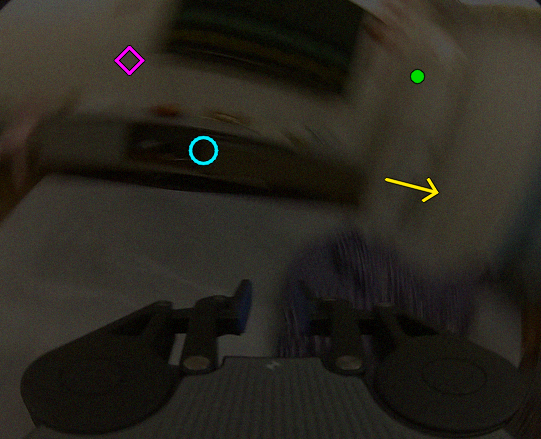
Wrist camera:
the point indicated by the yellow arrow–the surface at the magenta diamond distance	7.8 feet
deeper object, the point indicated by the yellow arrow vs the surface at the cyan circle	the point indicated by the yellow arrow
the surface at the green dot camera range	5.2 feet
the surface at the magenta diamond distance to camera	4.0 feet
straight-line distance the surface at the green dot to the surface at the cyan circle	5.8 feet
